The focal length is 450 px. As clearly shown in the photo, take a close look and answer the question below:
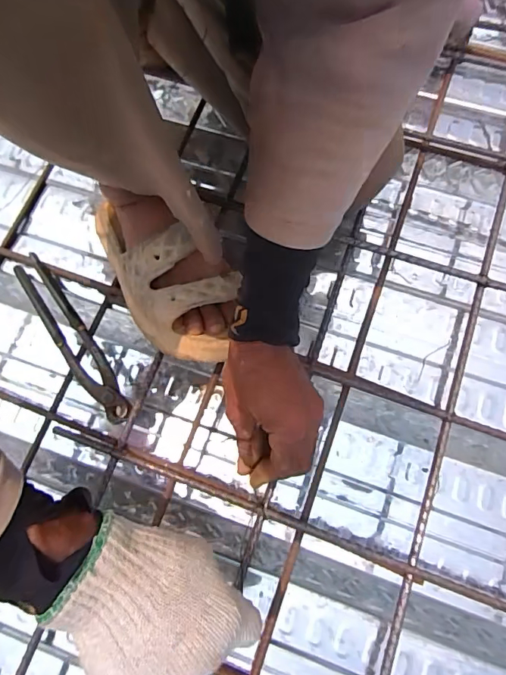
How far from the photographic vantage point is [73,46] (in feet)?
0.58

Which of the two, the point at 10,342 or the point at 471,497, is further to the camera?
the point at 10,342

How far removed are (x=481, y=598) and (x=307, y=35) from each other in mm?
476

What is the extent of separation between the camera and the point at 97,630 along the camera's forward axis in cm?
28.1

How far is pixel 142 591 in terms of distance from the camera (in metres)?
0.29

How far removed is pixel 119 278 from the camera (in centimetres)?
51.7

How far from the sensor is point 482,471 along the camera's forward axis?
52.6 cm

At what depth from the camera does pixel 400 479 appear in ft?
1.72

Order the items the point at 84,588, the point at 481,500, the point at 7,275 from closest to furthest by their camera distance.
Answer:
the point at 84,588 → the point at 481,500 → the point at 7,275

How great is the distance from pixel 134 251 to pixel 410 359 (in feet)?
1.06

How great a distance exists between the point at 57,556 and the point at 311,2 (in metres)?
0.36

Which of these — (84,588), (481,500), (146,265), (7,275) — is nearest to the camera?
(84,588)

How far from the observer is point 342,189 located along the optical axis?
0.34 meters

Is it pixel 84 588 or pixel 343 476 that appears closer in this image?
pixel 84 588

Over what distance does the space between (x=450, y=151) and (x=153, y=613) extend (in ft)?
1.95

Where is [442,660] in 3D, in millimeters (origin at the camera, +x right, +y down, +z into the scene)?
(177, 301, 425)

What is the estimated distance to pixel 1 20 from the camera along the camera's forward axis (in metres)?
0.16

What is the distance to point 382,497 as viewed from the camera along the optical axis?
1.688ft

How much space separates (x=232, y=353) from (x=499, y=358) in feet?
1.05

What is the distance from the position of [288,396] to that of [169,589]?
16.1 cm

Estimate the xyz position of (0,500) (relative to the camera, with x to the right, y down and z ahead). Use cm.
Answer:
(-14.5, 9.4, 25.8)

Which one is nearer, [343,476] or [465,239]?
[343,476]

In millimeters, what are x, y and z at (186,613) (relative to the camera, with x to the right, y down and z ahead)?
(-42, 176, 289)
